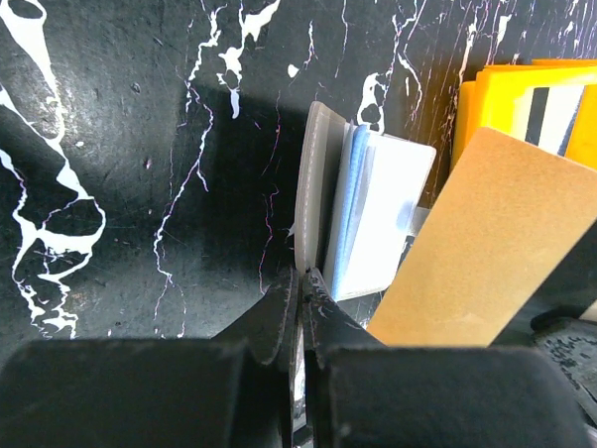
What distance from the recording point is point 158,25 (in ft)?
0.42

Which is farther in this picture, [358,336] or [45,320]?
[45,320]

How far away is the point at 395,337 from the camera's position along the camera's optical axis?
144mm

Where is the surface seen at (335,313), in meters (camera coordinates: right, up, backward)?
(0.009, -0.022, -0.095)

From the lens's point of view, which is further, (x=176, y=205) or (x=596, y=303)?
(x=176, y=205)

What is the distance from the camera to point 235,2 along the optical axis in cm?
14.4

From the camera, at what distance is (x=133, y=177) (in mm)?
138

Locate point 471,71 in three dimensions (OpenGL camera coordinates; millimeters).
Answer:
(124, 109, -274)

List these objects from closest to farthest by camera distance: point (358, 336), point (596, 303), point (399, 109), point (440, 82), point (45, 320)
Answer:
point (358, 336), point (596, 303), point (45, 320), point (399, 109), point (440, 82)

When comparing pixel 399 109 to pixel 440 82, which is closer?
pixel 399 109

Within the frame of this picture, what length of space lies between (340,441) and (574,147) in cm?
44.1

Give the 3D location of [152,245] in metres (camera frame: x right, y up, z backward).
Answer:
(-0.057, -0.008, -0.150)

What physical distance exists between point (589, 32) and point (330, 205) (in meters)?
0.46

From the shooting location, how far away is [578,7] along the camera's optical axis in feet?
1.25

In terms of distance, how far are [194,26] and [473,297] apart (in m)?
0.13

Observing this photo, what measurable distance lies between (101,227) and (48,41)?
0.06 meters

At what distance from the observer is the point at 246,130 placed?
6.43 inches

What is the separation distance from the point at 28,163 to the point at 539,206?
15.0 cm

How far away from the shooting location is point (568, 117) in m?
0.34

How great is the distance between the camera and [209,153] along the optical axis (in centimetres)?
15.5

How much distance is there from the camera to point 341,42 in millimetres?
184

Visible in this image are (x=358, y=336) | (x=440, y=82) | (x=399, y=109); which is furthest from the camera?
(x=440, y=82)

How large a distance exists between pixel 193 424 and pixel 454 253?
111mm
